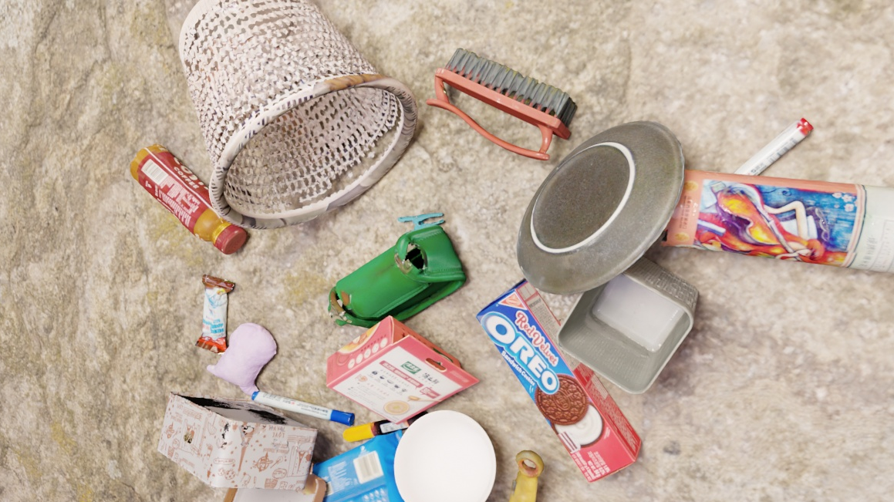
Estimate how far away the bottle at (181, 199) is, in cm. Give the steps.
Opposite edges: (138, 152), (240, 247)
Physical span ≈ 18.0 cm
Span in the image = √((240 − 138)² + (247 − 152)²) = 139 px
Focal length ≈ 710 px
Depth = focal length × physical span / span in the image = 710 × 18.0 / 139 = 91.9 cm
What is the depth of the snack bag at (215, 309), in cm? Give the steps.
Opposite edges: (219, 277), (210, 351)
Physical span ≈ 9.9 cm
Span in the image = √((219 − 210)² + (351 − 277)²) = 75 px
Depth = focal length × physical span / span in the image = 710 × 9.9 / 75 = 93.7 cm
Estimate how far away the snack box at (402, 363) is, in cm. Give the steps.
Opposite edges: (327, 360), (478, 380)
Physical span ≈ 16.8 cm
Span in the image = √((478 − 327)² + (380 − 360)²) = 152 px
Depth = focal length × physical span / span in the image = 710 × 16.8 / 152 = 78.5 cm
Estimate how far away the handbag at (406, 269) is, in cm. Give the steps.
Opposite edges: (332, 315), (453, 245)
Physical span ≈ 14.9 cm
Span in the image = √((453 − 332)² + (315 − 245)²) = 140 px
Depth = focal length × physical span / span in the image = 710 × 14.9 / 140 = 75.6 cm
